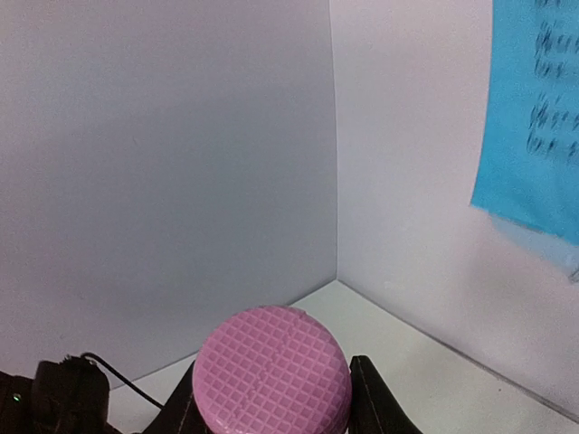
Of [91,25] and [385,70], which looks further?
[385,70]

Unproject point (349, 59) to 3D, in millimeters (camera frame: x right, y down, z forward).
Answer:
(130, -310, 547)

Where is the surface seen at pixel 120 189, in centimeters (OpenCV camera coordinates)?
(-24.1, -4.2, 41.8)

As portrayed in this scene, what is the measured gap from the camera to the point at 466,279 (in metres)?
0.49

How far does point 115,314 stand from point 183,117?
0.35m

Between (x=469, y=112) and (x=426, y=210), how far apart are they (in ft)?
0.64

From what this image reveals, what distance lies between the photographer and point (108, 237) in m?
0.42

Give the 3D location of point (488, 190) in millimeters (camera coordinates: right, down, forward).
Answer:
(102, -13, 131)

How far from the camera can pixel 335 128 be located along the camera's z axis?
0.64 metres

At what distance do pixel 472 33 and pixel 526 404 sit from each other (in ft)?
2.08

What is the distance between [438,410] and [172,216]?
56.2 cm

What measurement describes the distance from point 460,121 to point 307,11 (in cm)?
34.5

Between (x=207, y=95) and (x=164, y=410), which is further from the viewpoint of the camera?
(x=207, y=95)

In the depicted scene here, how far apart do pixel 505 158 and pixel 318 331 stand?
0.12 meters

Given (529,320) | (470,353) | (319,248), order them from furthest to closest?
1. (319,248)
2. (470,353)
3. (529,320)

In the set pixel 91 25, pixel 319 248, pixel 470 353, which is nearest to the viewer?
pixel 91 25

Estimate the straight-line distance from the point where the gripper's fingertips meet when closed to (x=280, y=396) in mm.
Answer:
26

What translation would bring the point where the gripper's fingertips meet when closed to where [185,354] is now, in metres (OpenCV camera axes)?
(-0.202, 0.234, 0.491)

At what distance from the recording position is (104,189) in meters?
0.40

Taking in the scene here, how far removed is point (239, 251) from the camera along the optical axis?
0.59 metres

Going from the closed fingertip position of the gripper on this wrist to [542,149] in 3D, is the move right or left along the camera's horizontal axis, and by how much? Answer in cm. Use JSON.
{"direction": "right", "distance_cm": 11.8}

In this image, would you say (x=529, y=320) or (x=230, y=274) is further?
(x=230, y=274)

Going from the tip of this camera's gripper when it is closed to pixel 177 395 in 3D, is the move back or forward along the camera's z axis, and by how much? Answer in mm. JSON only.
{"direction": "back", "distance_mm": 24}

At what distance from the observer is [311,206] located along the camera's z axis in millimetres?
671

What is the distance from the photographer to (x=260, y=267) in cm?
63.6

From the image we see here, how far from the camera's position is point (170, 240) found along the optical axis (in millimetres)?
494

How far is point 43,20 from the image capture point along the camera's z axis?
0.27m
